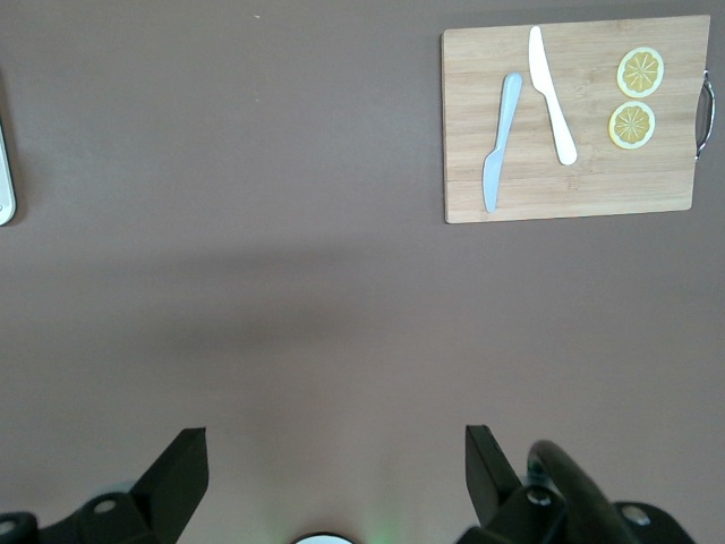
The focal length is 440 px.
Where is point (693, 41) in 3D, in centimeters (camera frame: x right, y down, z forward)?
(40.9, -28.9, 54.1)

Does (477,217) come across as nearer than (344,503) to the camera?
Yes

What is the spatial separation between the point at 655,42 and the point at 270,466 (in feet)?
2.55

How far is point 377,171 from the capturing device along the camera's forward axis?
57.6cm

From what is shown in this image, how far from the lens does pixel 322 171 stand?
22.67 inches

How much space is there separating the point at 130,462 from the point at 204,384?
0.578 ft

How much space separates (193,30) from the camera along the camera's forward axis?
54.0cm

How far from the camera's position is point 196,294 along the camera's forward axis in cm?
60.6

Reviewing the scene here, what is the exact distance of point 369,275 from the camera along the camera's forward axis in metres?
0.60

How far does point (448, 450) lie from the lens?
0.66 m

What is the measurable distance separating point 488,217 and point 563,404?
30.5 cm

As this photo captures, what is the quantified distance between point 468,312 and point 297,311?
23.9 cm

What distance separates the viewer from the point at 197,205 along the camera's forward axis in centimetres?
58.3

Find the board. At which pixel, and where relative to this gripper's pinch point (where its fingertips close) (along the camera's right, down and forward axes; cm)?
(572, 170), offset (28.1, -19.4, 40.5)

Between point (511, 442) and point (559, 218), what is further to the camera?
point (511, 442)

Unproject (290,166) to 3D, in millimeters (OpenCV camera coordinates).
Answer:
(-98, -141, 574)

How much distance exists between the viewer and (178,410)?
640 millimetres

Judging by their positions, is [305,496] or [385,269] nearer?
[385,269]
